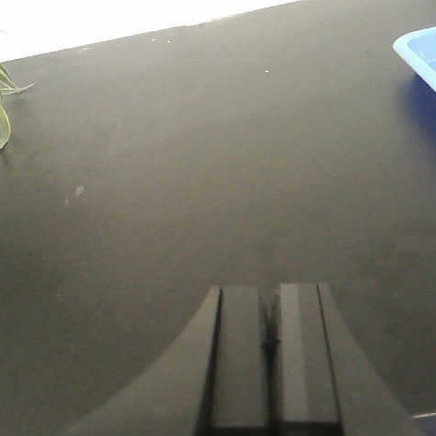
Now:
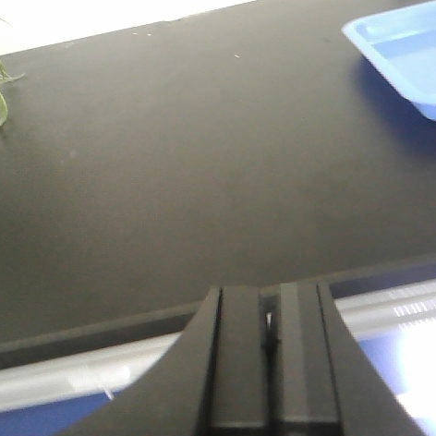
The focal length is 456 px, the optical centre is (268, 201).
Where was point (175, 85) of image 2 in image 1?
[197, 105]
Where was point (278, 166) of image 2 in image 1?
[325, 223]
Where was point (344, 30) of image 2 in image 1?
[395, 46]
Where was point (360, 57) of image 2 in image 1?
[415, 78]
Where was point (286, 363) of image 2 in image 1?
on the gripper
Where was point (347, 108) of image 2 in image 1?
[405, 145]
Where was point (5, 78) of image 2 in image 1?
[11, 88]
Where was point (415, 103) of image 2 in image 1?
out of view
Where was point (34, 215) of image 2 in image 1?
[31, 274]
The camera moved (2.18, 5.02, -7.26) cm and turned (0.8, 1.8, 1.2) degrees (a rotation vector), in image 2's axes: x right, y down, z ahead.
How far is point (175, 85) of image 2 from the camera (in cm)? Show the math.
Same point in image 1: (197, 105)
Lens distortion: small
With the camera's turn undone = (197, 105) rotated by (-0.8, -1.8, -1.2) degrees = (181, 113)
Shift in y = 113 - 85 = 28 px
Pixels from centre = 113 - 201 = -88 px
Depth = (focal length * move down - pixels from centre * move ahead) / shift = (456 * 5.02 - (-88) * (-7.26)) / 28 = (2289.12 - 638.88) / 28 = 1650.24 / 28 = 58.9 cm
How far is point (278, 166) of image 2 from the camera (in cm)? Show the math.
Same point in image 1: (325, 223)
Lens distortion: small
With the camera's turn undone = (325, 223) rotated by (-0.8, -1.8, -1.2) degrees = (311, 228)
Shift in y = 228 - 166 = 62 px
Pixels from centre = 228 - 201 = 27 px
Depth = (focal length * move down - pixels from centre * move ahead) / shift = (456 * 5.02 - 27 * (-7.26)) / 62 = (2289.12 - (-196.02)) / 62 = 2485.14 / 62 = 40.1 cm
